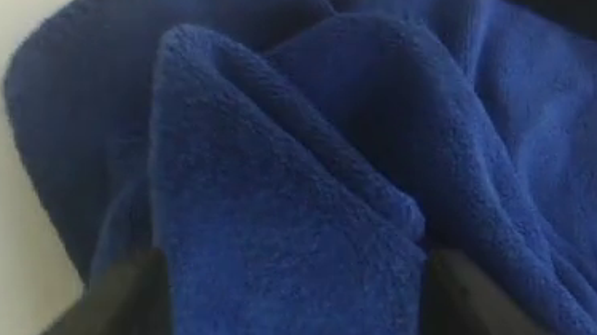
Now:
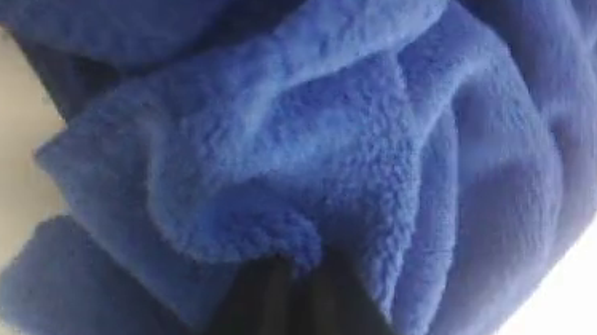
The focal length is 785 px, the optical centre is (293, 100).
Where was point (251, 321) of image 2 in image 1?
on the gripper
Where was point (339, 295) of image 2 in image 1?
on the gripper
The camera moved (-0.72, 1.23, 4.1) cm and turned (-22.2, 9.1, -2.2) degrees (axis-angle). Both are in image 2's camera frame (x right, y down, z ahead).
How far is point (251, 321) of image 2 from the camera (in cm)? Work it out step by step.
In image 1: it moves with the camera, so can't triangulate
Depth by eye ~ 9.1 cm
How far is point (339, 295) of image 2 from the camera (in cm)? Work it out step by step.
In image 1: it moves with the camera, so can't triangulate
Depth by eye ~ 9.8 cm
